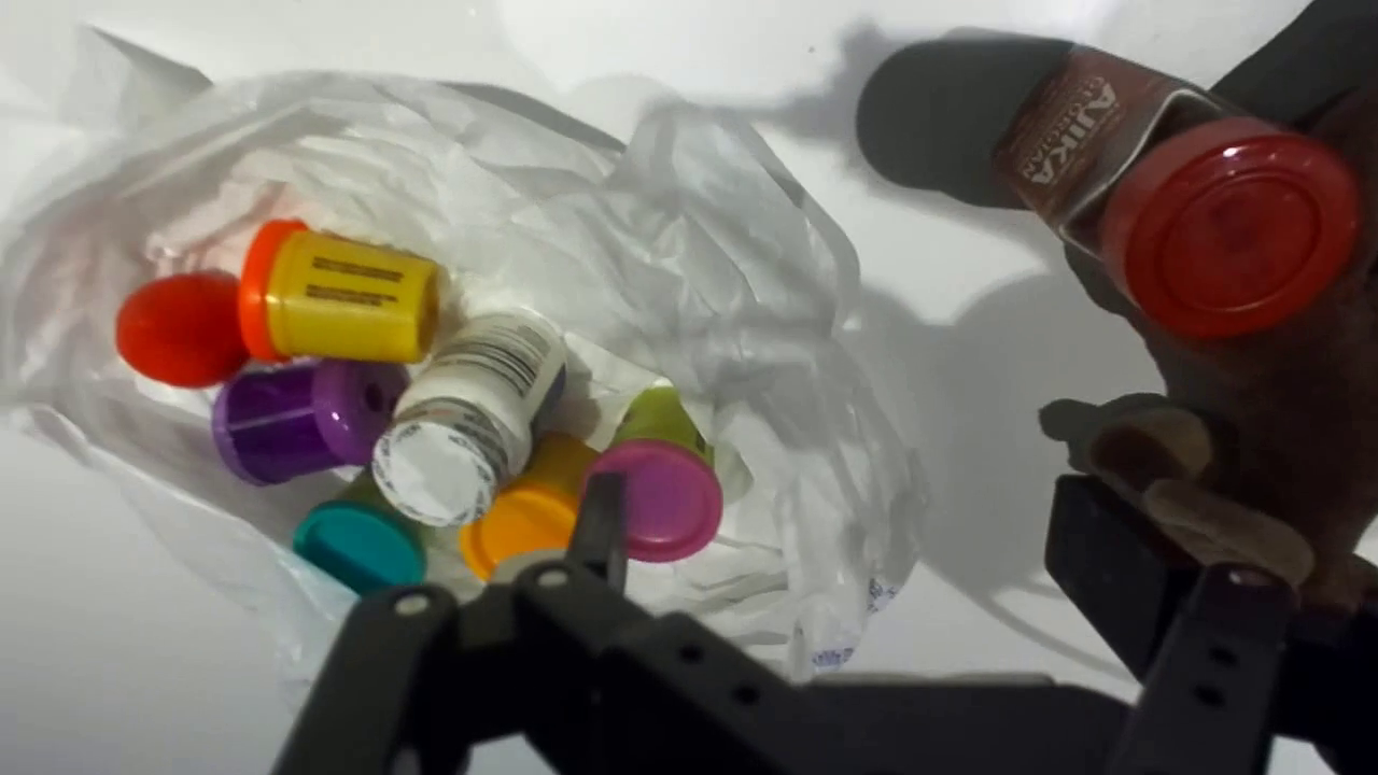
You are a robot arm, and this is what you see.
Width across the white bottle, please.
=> 1.7 inches.
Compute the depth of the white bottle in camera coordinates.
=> 9.5 inches.
